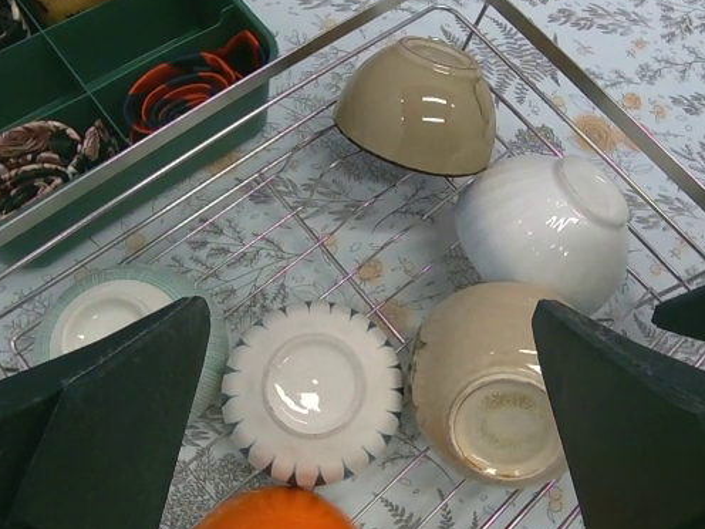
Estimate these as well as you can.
Input: How far into the scene is pixel <249, 363>, counting from the camera?
Output: 316 mm
Input: From this vantage point, how far off is pixel <384, 263>?
Output: 418 mm
Input: Find the distance between pixel <182, 47> and the camera.
Output: 382 mm
Input: Taking pixel <380, 360> as the closer one, how much farther is pixel <253, 211>?
Output: 99 mm
Input: I'd like the distance from the camera to pixel <525, 484>.
Output: 286 mm
Input: What's the depth of pixel <370, 81> in this frame?
Output: 343 mm
Input: What is the distance between pixel <384, 263> and pixel <525, 484>, measured point to point?
Output: 186 mm
